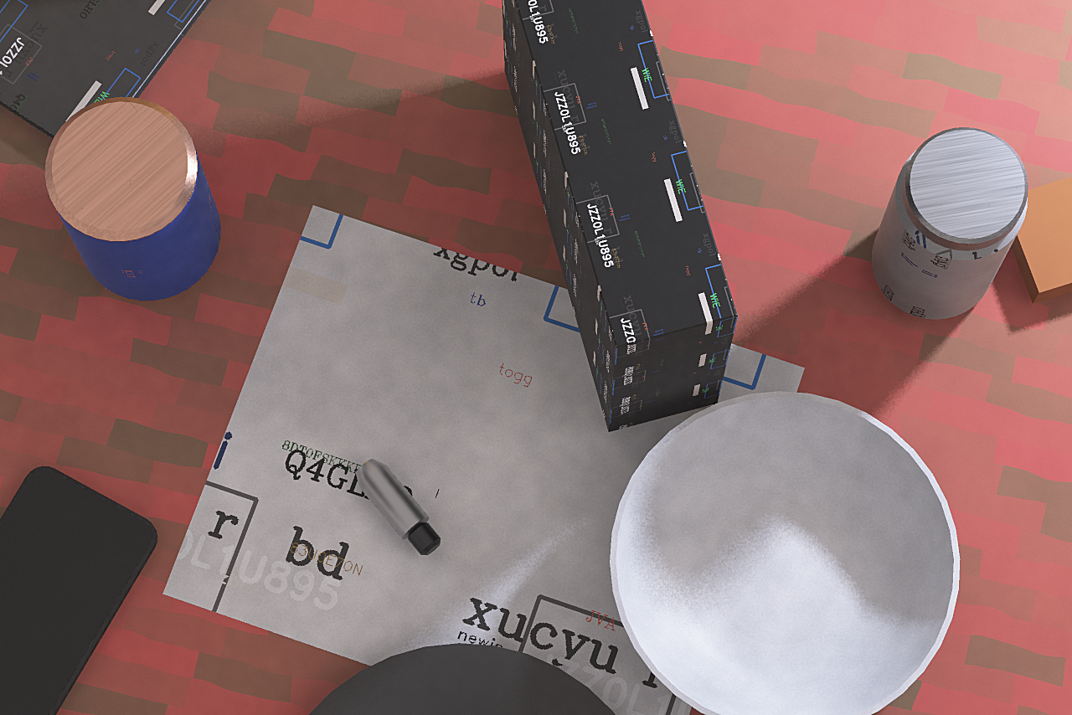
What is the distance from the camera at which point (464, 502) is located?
4.677ft

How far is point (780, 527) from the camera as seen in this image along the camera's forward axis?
4.650 feet

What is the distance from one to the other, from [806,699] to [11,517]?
1.340 feet

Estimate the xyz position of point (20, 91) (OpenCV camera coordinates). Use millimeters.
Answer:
(-271, -140, 1475)

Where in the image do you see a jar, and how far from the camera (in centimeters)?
[950,223], 132.9 centimeters

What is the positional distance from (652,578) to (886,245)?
0.203m

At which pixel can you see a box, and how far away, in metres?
[621,204], 1.296 metres

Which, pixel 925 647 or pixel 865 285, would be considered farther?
pixel 865 285

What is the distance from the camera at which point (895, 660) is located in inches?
54.28

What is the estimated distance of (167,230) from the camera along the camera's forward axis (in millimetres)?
1361

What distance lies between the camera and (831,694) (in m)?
1.381

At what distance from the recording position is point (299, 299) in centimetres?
145.4

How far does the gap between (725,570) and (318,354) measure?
23.7 cm

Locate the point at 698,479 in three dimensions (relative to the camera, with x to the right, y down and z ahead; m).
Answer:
(0.082, 0.061, 1.413)

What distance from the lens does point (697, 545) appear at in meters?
1.414

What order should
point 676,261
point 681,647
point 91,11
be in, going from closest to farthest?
point 676,261
point 681,647
point 91,11

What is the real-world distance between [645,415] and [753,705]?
157mm

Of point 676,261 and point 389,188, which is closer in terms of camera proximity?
point 676,261

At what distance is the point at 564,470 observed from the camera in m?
1.430
